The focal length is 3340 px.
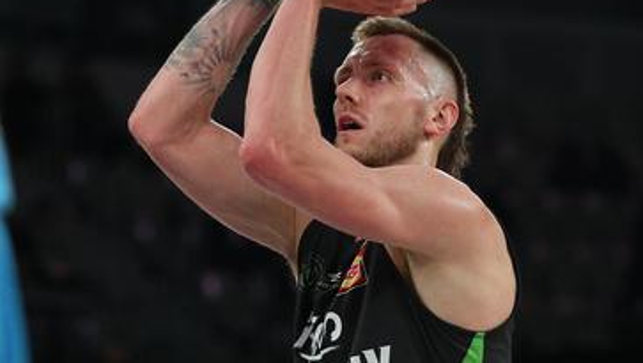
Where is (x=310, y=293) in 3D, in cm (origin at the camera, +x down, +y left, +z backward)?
(28, 3, -844)

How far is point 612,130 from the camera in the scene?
39.1m

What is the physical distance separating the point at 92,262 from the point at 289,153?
907 inches

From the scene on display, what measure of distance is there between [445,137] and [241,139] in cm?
55

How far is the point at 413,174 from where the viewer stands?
808 centimetres

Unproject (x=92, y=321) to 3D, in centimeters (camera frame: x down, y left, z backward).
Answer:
(119, 195, -2851)

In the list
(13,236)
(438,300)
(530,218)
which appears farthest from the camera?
(530,218)

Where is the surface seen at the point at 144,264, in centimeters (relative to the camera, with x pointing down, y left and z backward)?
(79, 167, -3161)

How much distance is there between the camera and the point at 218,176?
8951 mm

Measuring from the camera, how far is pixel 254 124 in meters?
7.94

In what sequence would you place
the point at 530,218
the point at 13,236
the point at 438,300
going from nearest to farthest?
the point at 438,300
the point at 13,236
the point at 530,218

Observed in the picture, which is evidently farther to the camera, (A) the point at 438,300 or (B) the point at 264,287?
(B) the point at 264,287

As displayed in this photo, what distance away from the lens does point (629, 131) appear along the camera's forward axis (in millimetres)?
39350

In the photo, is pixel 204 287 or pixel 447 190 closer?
pixel 447 190

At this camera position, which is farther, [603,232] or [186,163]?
[603,232]

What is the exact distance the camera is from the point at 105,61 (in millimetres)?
33721

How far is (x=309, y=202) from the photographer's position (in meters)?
7.74

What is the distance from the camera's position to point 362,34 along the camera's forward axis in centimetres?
906

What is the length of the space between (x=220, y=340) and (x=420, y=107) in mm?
22243

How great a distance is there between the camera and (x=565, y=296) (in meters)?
35.4

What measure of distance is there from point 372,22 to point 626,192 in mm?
28625

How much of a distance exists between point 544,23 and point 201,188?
3090cm

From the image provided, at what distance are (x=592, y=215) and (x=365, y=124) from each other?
28.4 metres
